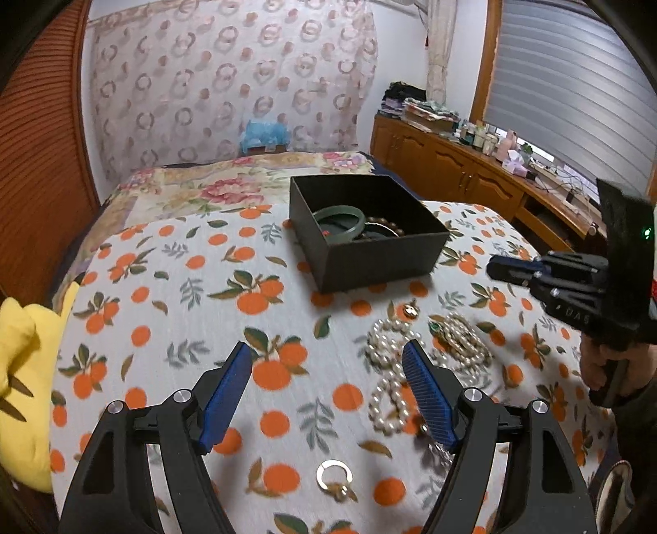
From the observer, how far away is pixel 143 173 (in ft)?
3.190

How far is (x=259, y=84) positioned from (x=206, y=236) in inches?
75.12

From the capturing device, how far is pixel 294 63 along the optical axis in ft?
4.622

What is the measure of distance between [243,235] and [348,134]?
6.852 ft

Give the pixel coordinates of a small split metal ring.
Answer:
[334, 476]

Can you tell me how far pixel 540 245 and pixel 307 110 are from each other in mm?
1914

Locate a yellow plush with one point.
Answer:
[21, 369]

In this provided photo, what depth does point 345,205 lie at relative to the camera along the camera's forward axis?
0.285 metres

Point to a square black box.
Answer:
(369,262)

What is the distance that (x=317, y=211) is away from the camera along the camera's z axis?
290 mm

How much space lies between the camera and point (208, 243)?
0.838 feet

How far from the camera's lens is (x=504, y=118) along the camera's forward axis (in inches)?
48.50

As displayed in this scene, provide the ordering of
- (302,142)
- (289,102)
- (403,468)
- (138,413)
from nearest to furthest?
(138,413) → (403,468) → (289,102) → (302,142)

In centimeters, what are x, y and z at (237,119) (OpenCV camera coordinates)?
(-70.6, -124.5, 159.0)

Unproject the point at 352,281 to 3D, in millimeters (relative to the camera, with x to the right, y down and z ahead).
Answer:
(21, 1, 222)

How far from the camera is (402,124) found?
167.2cm

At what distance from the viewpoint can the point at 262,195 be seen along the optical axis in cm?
94.5

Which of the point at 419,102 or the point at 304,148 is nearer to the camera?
the point at 419,102

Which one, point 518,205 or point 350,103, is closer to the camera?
point 518,205

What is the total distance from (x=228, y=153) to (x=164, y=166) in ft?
2.670
